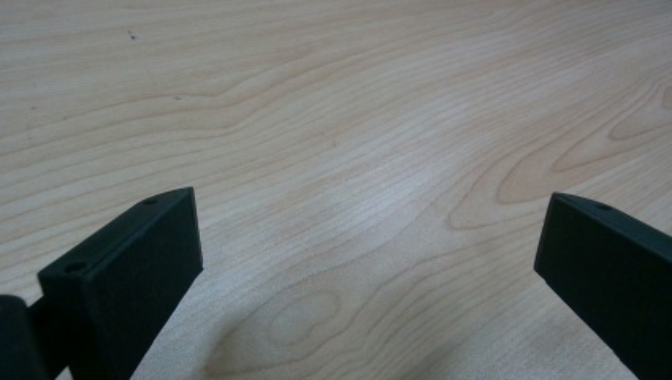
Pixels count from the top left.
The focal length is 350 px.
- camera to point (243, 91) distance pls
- 6.9 inches
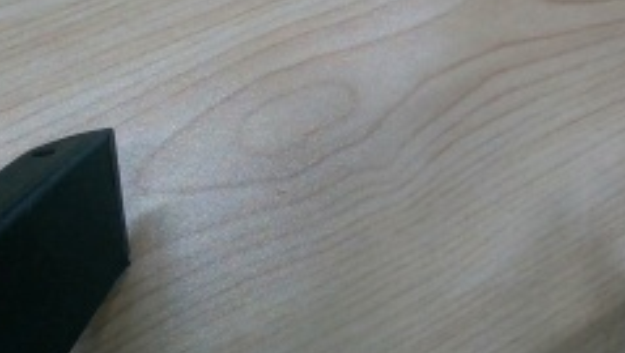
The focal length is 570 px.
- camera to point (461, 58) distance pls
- 4.6 inches
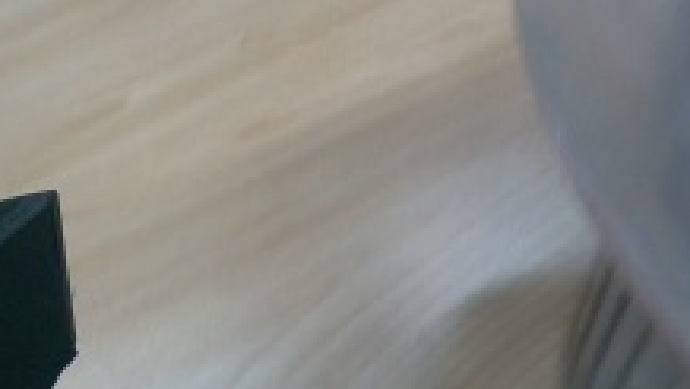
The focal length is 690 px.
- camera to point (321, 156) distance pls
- 12.0 inches
